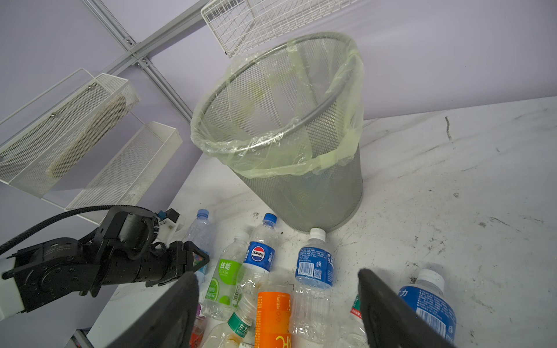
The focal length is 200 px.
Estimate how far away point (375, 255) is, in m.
0.351
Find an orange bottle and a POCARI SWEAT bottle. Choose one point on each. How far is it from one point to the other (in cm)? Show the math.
Orange bottle: pixel (273, 336), depth ≈ 29.8 cm
POCARI SWEAT bottle: pixel (314, 268), depth ≈ 32.3 cm
Offset in the image plane ≈ 10.8 cm
Depth offset = 32.3 − 29.8 = 2.5 cm
Distance = √(offset in the image plane² + depth offset²) = √(10.8² + 2.5²) = 11.1 cm
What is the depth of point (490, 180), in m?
0.343
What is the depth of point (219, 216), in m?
0.585
